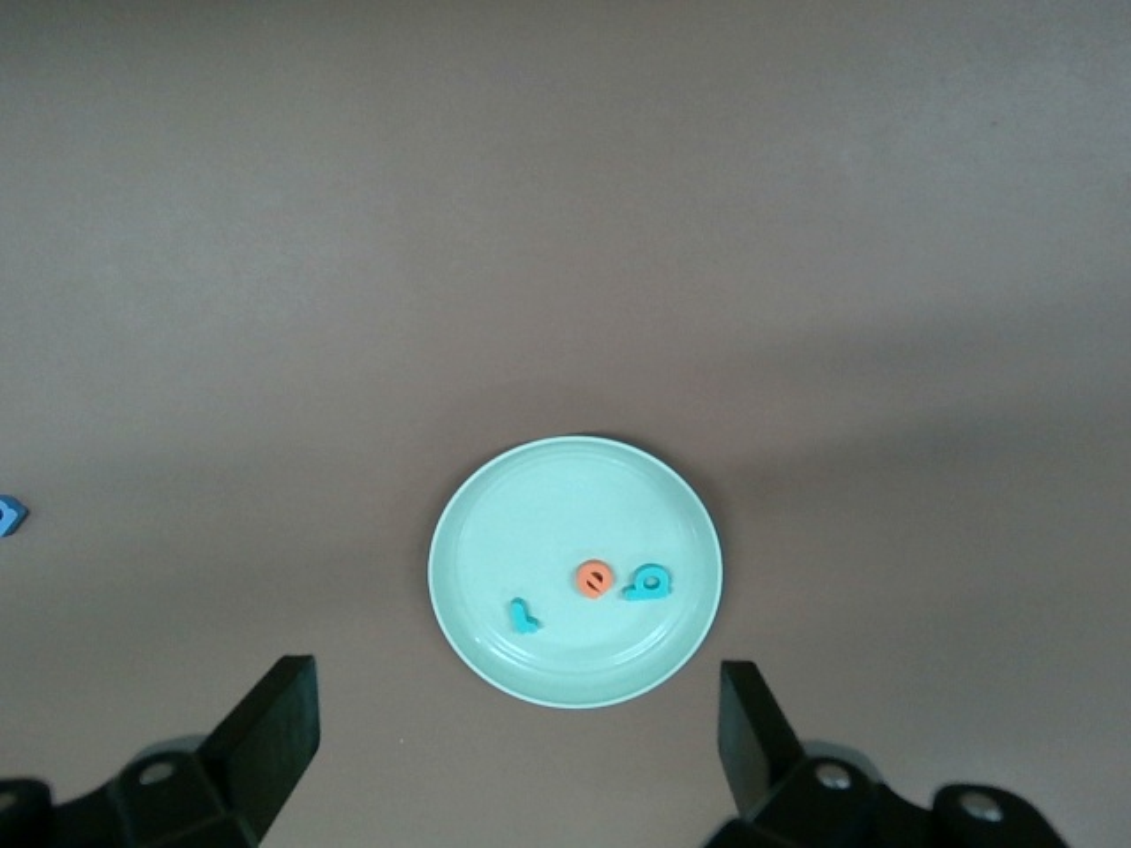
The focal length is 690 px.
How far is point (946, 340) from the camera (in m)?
0.445
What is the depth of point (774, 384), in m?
0.454
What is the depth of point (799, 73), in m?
0.412
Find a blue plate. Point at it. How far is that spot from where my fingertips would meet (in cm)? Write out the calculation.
Where the fingertips would meet: at (524, 675), depth ≈ 16.4 cm
Blue plate: at (555, 504), depth ≈ 46.8 cm
Forward = object depth - fingertip depth = 46.8 - 16.4 = 30.4 cm
Right of the fingertips ≈ 0.1 cm
Down from the fingertips ≈ -0.7 cm
Total distance = √(forward² + right² + down²) = √(30.4² + 0.1² + (-0.7)²) = 30.4 cm
